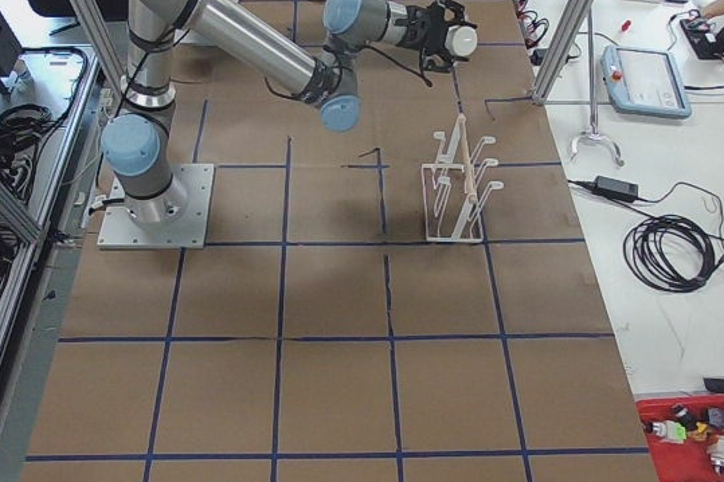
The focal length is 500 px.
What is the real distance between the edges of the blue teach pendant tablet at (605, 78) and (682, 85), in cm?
23.2
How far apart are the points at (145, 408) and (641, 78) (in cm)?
166.9
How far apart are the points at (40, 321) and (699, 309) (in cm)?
216.0
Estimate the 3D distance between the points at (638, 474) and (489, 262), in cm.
50.1
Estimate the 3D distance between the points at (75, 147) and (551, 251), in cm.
207.3
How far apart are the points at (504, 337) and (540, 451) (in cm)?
23.3
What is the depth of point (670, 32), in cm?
167.1
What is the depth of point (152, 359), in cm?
104.0
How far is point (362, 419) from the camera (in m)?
0.976
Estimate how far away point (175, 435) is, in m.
0.965
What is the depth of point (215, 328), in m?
1.077
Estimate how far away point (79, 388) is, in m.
1.011
